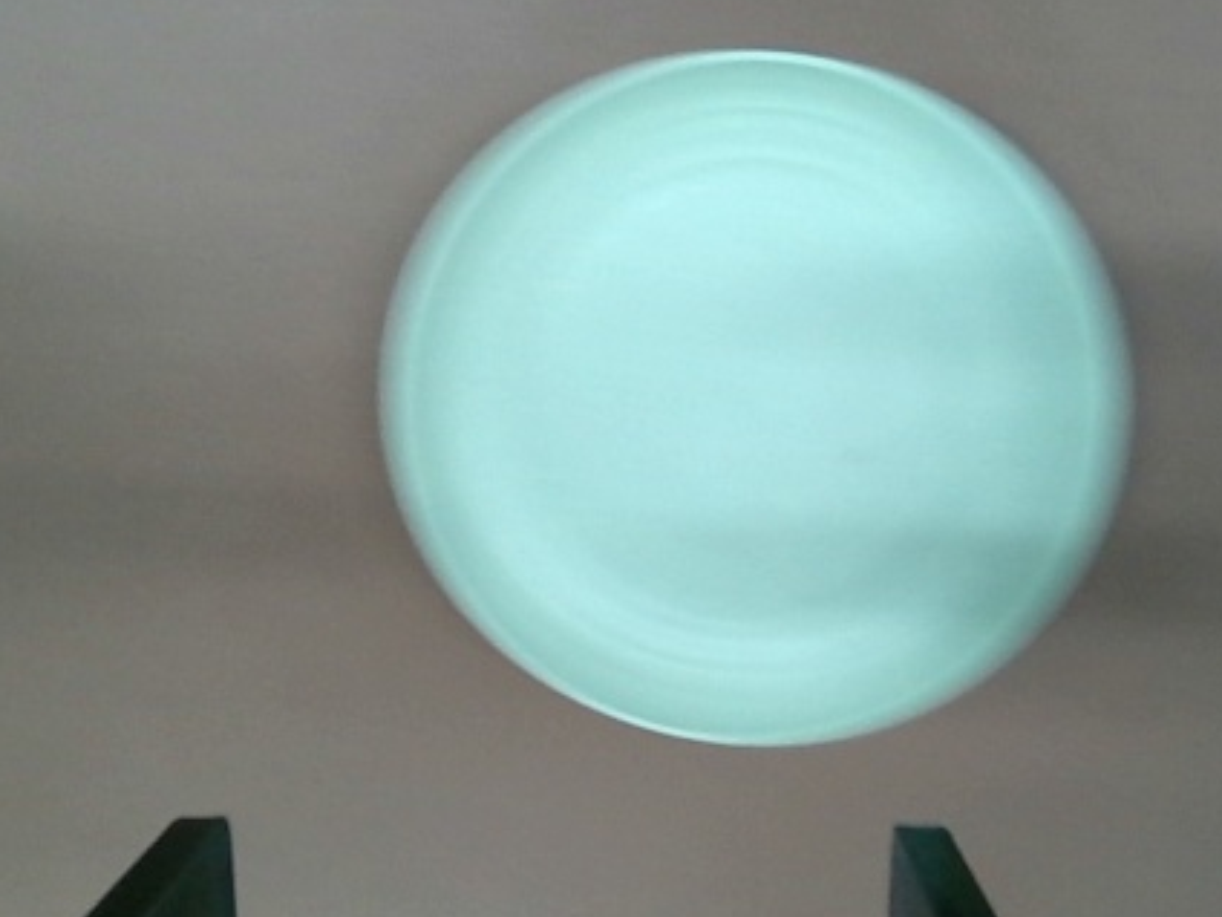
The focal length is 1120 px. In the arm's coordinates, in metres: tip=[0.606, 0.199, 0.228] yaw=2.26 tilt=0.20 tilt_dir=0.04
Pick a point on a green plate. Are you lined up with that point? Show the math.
Green plate: at (756, 396)
Going straight down, the gripper lands at: (688, 442)
Offset right in the picture ≈ 0.022 m
Offset up in the picture ≈ 0.016 m
Picture right, in the arm's axes = (cos(yaw), sin(yaw)) = (cos(2.26), sin(2.26)) = (-0.636, 0.772)
Picture up, in the arm's axes = (-sin(yaw), cos(yaw)) = (-0.772, -0.636)
Move = offset right × picture right + offset up × picture up = 0.022 × (-0.636, 0.772) + 0.016 × (-0.772, -0.636) = (-0.026, 0.007) m
Target = tip + move = (0.606, 0.199) + (-0.026, 0.007) = (0.580, 0.206) m
Length of the move = √((-0.026)² + 0.007²) = 0.027 m
Lined up (within 0.02 m)? 0.027 ≥ 0.02, so no
